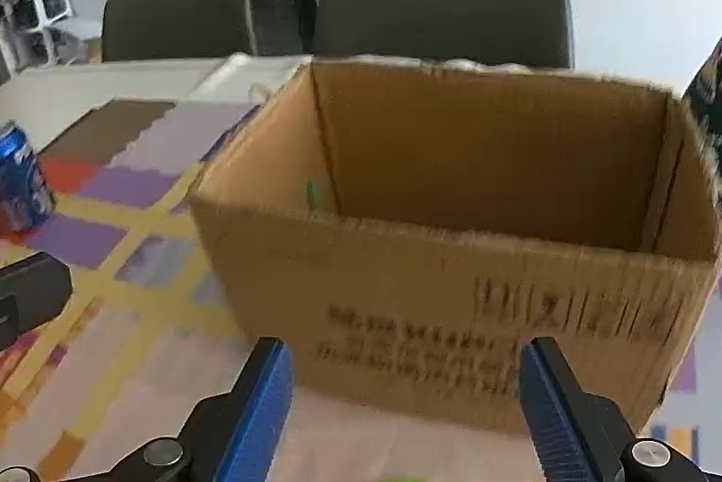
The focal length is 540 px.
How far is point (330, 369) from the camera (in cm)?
27.7
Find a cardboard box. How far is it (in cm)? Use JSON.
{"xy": [429, 289], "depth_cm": 20.8}
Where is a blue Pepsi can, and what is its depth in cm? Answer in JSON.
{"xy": [6, 159], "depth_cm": 41.1}
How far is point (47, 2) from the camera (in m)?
1.646
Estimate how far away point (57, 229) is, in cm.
45.7
